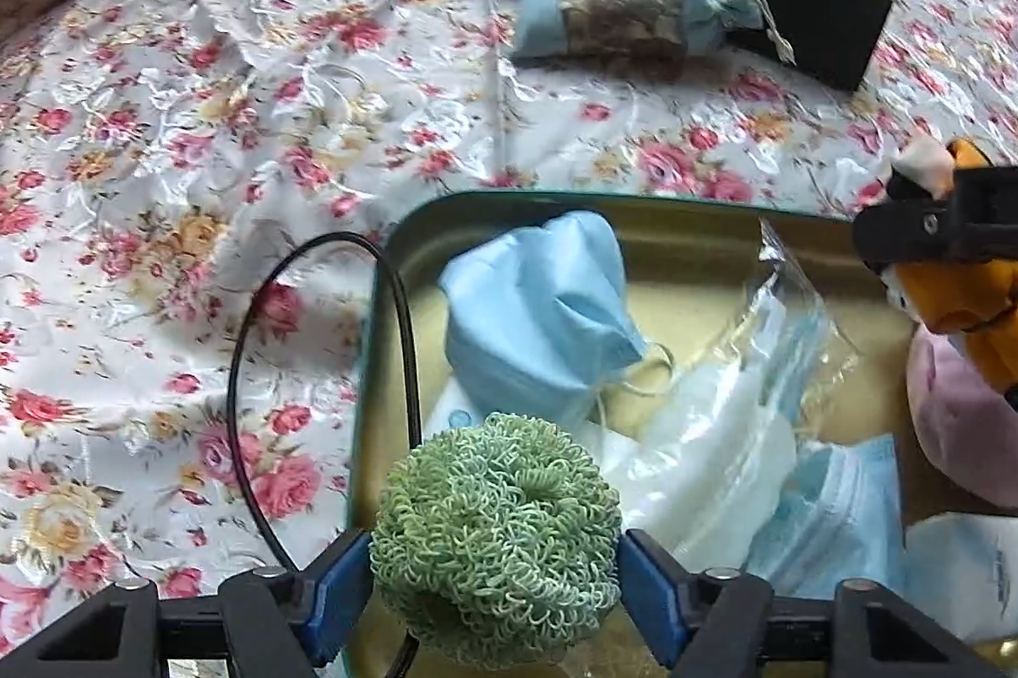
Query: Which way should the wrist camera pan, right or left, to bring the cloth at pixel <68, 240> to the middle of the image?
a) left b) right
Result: a) left
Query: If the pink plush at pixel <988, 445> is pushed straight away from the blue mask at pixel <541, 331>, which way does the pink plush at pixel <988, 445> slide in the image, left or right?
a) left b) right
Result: b) right
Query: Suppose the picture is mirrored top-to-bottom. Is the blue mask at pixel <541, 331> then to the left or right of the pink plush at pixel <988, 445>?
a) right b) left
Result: b) left
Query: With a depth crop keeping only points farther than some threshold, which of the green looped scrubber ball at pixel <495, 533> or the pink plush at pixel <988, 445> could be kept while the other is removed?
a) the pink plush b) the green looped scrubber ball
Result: a) the pink plush
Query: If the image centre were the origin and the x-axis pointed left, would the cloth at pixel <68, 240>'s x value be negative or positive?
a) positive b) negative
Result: a) positive
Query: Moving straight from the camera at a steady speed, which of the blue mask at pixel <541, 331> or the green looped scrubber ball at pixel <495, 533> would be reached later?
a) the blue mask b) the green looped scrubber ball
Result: a) the blue mask
